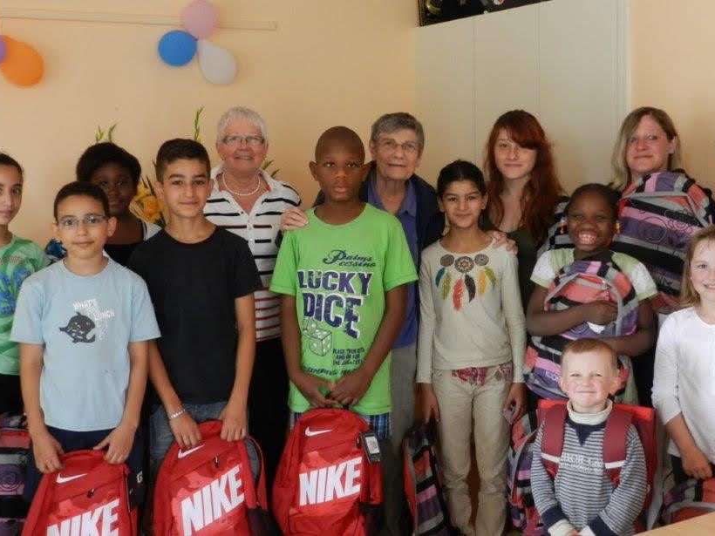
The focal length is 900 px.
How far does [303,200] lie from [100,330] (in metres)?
2.20

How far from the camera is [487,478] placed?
118 inches

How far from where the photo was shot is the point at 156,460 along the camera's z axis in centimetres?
269

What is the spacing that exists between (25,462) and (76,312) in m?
0.50

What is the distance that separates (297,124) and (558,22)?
1.39 metres

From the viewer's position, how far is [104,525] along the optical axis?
8.17 ft

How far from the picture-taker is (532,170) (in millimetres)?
3134

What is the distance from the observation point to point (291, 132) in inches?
178

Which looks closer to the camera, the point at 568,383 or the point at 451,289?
the point at 568,383

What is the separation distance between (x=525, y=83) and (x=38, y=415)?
2.57 meters

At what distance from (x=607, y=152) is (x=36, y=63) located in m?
2.40

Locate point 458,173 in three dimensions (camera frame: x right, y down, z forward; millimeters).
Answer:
(333, -311, 2981)

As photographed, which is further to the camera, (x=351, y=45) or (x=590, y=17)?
(x=351, y=45)

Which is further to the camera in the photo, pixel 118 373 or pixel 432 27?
pixel 432 27

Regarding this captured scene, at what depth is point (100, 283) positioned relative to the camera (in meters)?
2.54

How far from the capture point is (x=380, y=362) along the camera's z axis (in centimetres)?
279

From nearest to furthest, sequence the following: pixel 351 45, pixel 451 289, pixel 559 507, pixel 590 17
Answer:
pixel 559 507 → pixel 451 289 → pixel 590 17 → pixel 351 45

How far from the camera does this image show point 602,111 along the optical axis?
144 inches

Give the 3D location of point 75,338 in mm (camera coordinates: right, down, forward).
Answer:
(-772, 193, 2490)

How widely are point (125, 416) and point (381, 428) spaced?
2.62 ft

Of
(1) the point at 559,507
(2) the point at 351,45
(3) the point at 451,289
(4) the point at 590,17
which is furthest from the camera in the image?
(2) the point at 351,45

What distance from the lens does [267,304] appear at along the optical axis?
304 centimetres

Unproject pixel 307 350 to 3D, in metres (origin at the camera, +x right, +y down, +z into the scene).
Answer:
(-0.15, 0.26, 2.80)
